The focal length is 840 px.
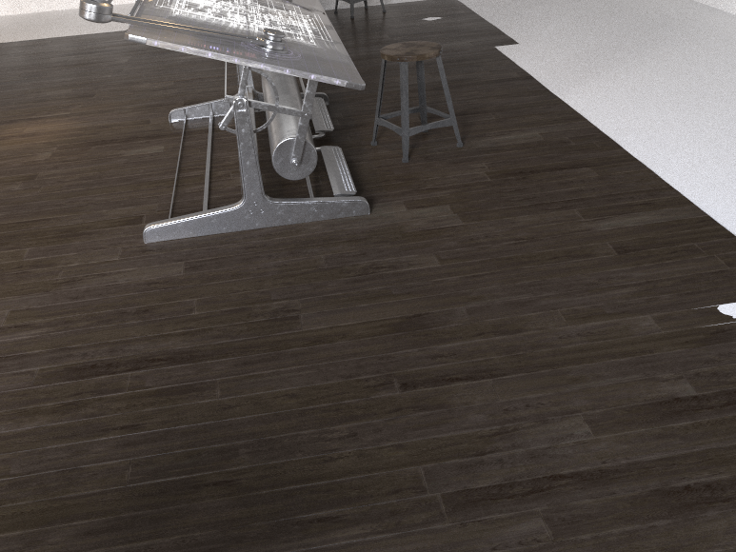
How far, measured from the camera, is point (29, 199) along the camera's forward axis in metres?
4.18

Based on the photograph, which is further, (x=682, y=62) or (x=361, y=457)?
(x=682, y=62)

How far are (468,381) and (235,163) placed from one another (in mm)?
2285

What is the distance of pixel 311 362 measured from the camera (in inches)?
107

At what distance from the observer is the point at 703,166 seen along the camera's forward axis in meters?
3.91

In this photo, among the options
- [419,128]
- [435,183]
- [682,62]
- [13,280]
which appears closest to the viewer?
[13,280]

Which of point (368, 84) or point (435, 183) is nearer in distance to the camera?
point (435, 183)

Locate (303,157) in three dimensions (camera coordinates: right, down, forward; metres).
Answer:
(-0.28, -0.51, 3.64)

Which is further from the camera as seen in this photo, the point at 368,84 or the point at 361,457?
the point at 368,84

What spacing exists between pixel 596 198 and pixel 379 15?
14.6 ft

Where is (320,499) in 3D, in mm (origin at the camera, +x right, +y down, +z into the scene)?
(-121, 568, 2172)

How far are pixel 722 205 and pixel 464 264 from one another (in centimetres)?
119

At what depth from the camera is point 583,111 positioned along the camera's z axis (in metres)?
4.74

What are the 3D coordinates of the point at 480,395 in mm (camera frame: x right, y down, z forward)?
(332, 352, 2498)

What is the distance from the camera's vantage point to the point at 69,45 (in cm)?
738

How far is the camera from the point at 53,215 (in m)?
3.97

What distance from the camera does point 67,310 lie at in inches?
124

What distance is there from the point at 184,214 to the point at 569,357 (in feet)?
6.52

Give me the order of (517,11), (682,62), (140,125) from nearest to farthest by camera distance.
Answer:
(140,125)
(682,62)
(517,11)

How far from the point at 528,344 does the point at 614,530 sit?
81 cm

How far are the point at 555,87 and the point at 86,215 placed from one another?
2924mm

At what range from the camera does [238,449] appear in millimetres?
2368

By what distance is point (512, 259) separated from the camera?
127 inches
